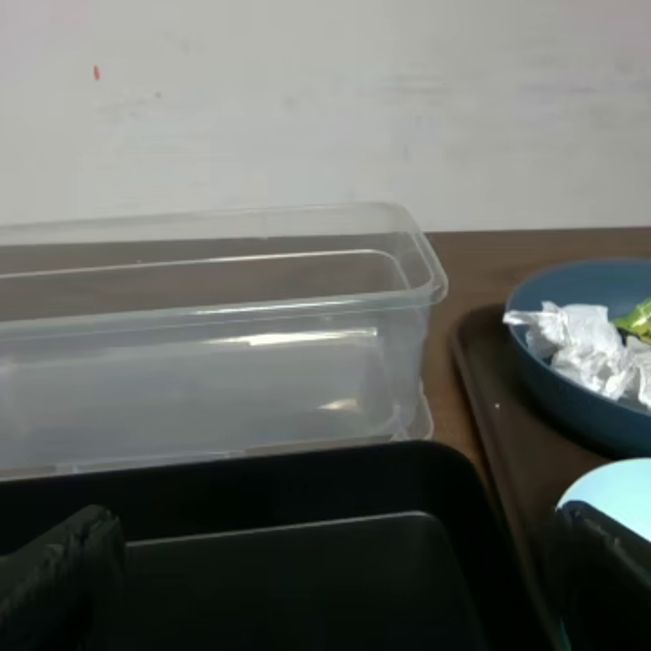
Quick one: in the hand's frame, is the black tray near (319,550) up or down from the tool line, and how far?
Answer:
Move the gripper 148 millimeters down.
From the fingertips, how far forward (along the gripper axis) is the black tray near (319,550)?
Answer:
It's 135 millimeters.
